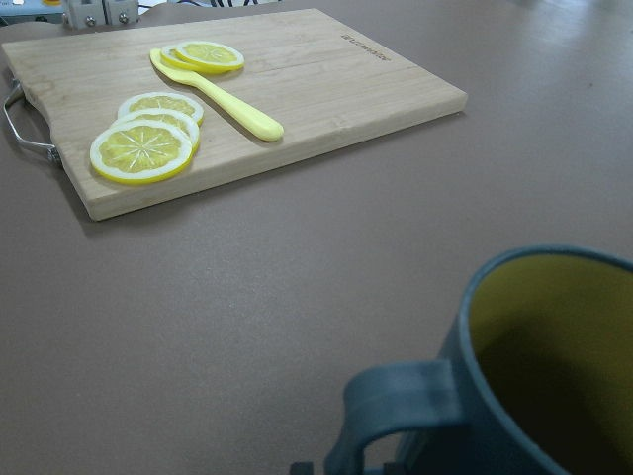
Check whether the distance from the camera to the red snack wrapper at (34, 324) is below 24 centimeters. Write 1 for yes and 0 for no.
No red snack wrapper in view.
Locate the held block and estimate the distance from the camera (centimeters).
Not in view.
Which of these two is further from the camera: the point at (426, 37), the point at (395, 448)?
The point at (426, 37).
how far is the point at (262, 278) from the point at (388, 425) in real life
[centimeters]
14.2 centimeters.
